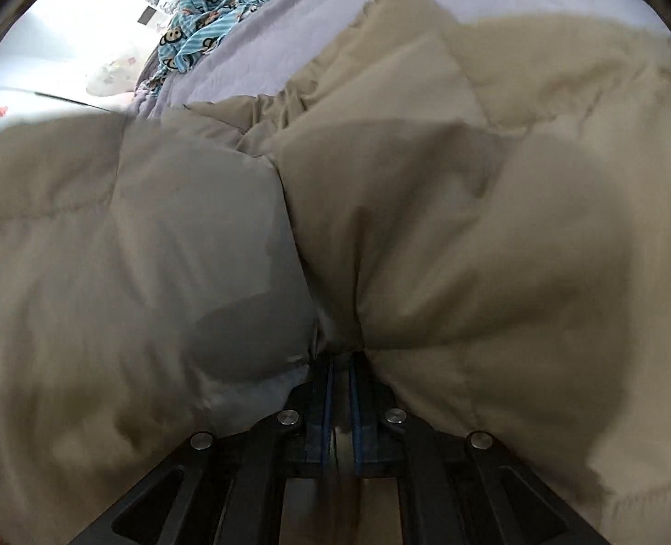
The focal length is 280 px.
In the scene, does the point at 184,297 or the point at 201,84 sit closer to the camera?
the point at 184,297

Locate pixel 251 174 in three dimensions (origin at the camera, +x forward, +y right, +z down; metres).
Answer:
(0.114, -0.037, -0.044)

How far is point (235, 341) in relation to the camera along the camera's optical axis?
0.306 feet

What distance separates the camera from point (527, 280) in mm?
68

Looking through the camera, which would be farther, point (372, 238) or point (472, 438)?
point (372, 238)

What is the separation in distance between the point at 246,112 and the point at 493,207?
6.87 inches

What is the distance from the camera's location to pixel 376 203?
9.7 cm

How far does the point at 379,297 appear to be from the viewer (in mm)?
103

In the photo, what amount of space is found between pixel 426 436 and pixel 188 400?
3.12 inches

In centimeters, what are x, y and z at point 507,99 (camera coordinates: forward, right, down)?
(8.3, 7.0, -7.4)

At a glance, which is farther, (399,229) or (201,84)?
(201,84)

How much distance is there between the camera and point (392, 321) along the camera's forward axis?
100mm

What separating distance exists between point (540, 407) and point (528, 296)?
37 mm

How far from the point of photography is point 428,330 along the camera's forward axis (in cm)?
9.2

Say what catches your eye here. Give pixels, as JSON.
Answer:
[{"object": "bed", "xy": [316, 36]}]

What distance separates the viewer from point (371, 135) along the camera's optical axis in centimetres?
9.4

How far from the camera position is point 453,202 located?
0.09m
